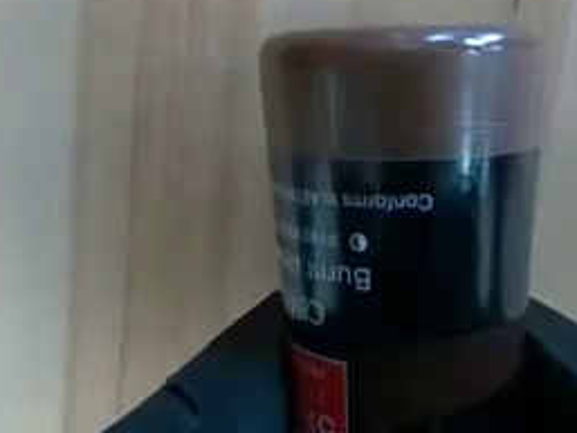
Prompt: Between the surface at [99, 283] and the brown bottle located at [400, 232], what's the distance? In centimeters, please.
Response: That's roughly 6 cm.

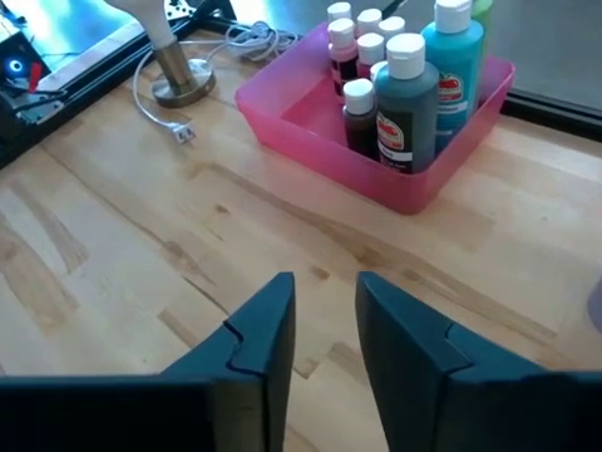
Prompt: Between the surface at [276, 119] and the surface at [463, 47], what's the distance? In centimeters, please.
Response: That's roughly 19 cm.

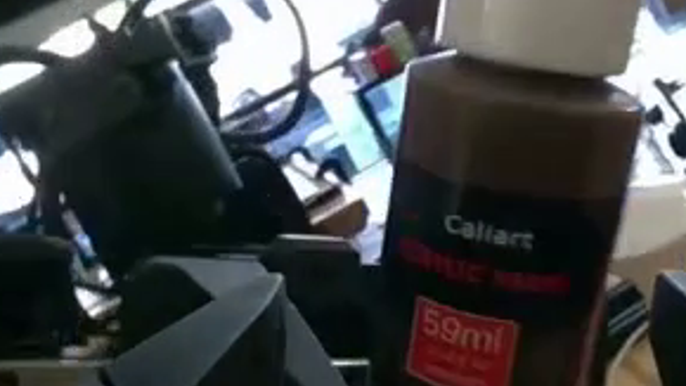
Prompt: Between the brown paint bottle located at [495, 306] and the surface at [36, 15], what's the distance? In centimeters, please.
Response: That's roughly 438 cm.

